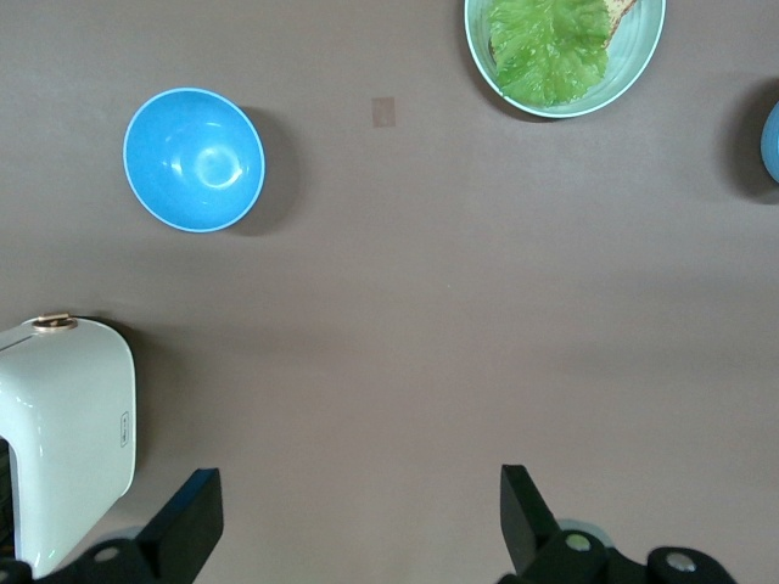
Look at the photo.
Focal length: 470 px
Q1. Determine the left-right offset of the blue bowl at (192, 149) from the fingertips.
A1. Left 7.8 inches.

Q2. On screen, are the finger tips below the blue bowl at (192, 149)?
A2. Yes.

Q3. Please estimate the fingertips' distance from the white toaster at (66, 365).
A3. Roughly 16.1 inches.

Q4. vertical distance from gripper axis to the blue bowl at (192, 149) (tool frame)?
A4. Up 7.4 inches.

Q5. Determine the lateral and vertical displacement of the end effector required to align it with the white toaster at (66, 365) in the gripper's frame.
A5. Left 11.8 inches; down 1.1 inches.

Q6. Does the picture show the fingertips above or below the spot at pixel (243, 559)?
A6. Above.

